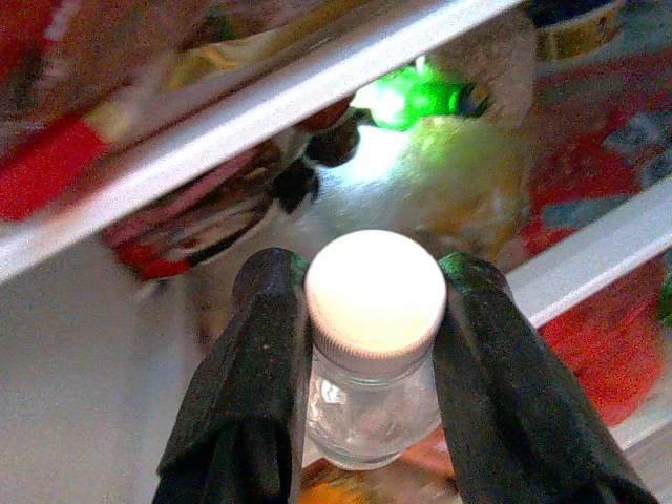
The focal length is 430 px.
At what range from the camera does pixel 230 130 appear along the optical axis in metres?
0.122

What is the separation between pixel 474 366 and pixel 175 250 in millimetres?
385

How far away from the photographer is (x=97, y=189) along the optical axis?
120 mm

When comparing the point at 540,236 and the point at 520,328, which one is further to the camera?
the point at 540,236

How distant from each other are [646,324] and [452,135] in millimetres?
242

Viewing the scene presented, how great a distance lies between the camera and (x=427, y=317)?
0.266 feet

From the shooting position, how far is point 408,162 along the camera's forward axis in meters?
0.454

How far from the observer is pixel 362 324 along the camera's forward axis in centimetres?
8.1

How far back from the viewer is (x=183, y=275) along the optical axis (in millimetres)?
451

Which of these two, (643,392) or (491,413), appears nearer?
(491,413)

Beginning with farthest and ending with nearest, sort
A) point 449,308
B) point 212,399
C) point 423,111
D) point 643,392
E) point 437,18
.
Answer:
1. point 423,111
2. point 643,392
3. point 437,18
4. point 449,308
5. point 212,399

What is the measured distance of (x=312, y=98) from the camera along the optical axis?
0.414 ft

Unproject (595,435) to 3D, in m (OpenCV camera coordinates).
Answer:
(0.033, 0.024, 0.056)

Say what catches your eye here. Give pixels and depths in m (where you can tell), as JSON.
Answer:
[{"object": "white screw cap", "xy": [374, 294], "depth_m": 0.084}, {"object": "small clear bottle", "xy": [374, 419]}]

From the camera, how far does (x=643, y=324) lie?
32.3 cm

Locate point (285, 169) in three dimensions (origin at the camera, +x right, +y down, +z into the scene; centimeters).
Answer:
(-5.3, -7.9, 41.5)

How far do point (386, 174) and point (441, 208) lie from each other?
0.076m
